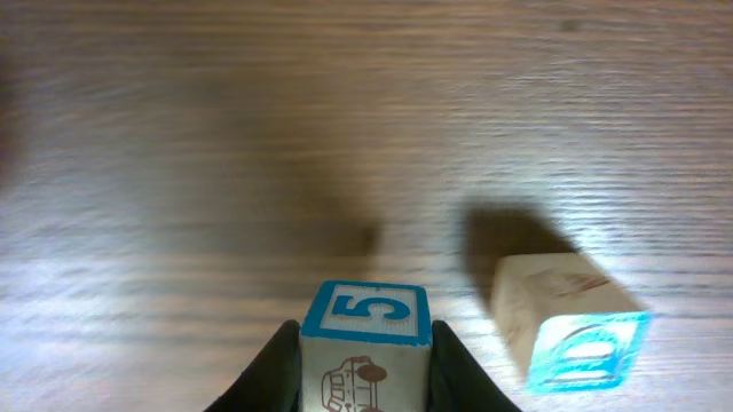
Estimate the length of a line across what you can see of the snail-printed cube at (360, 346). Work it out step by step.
Real size ≈ 2.7 cm
Endpoints: (300, 346), (431, 346)
Size in the image = 431 − 300 = 131 px
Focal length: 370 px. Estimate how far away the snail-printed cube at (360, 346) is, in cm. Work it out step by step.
Distance from the camera = focal length × real size / size in the image = 370 × 2.7 / 131 = 7.6 cm
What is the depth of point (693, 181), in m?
0.115
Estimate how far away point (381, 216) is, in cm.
11.4
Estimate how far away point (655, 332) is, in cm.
14.2
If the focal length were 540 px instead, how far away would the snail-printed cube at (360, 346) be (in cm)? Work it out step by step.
Distance from the camera = focal length × real size / size in the image = 540 × 2.7 / 131 = 11.1 cm
